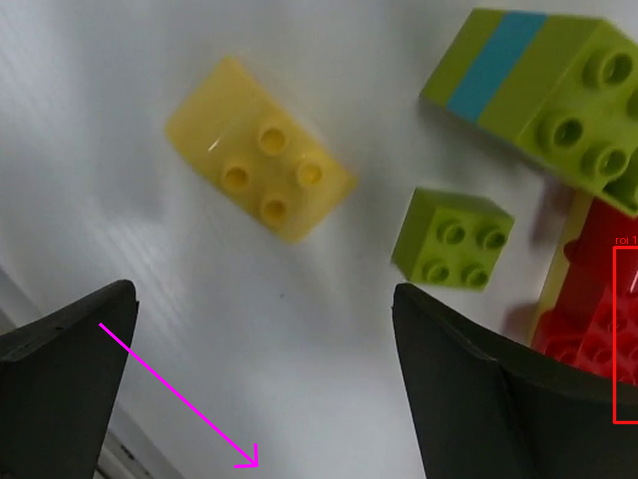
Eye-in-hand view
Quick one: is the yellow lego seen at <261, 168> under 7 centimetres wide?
Yes.
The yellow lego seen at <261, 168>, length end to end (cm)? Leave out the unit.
6.0
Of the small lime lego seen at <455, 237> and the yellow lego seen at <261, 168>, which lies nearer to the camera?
yellow lego
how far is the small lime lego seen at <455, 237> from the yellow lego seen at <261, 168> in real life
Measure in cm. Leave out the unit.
7.5
